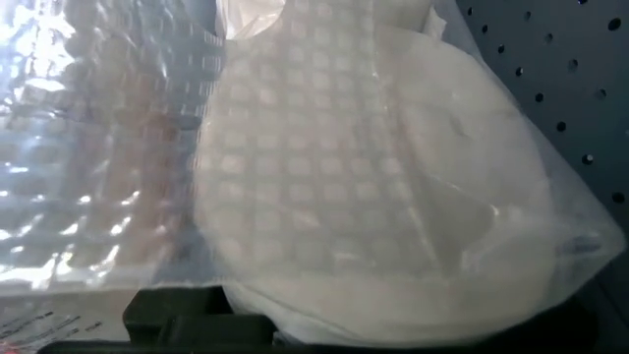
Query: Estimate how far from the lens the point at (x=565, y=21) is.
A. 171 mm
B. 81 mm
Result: A
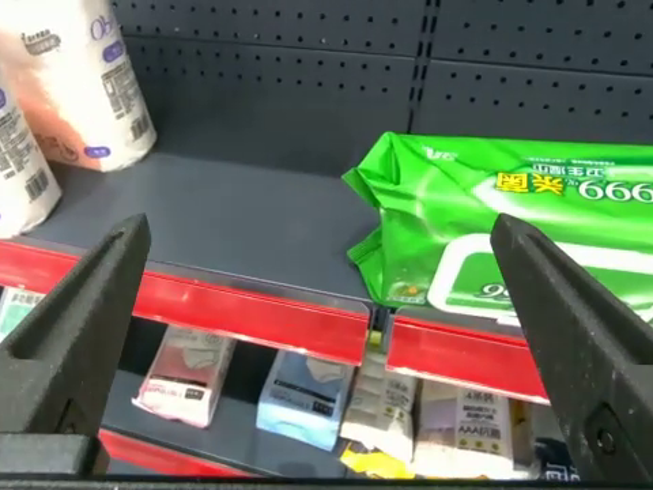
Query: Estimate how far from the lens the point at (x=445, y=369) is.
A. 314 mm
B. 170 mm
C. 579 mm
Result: A
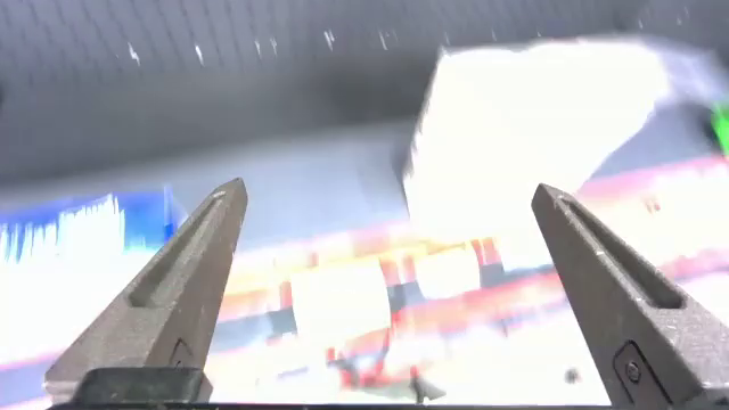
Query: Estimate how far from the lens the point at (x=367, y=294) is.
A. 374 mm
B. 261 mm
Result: A
